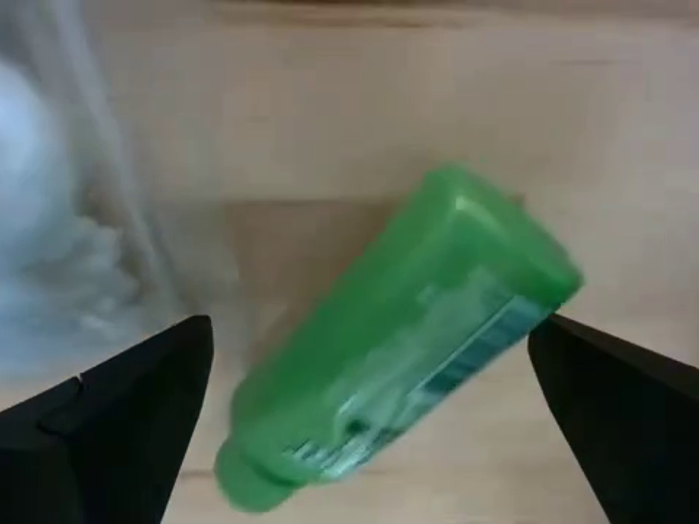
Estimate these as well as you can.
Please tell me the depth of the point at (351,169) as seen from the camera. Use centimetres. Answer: 9.6
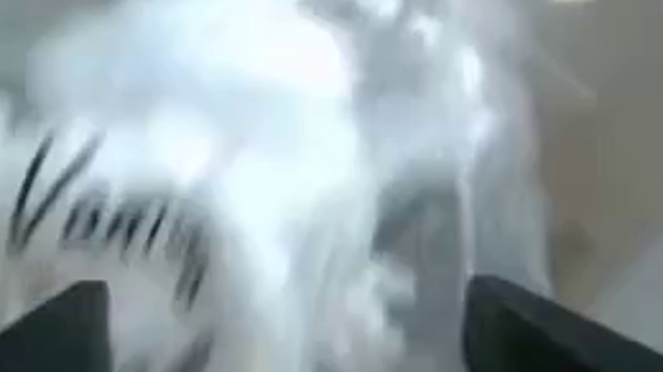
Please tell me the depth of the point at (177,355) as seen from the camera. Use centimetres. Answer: 13.2
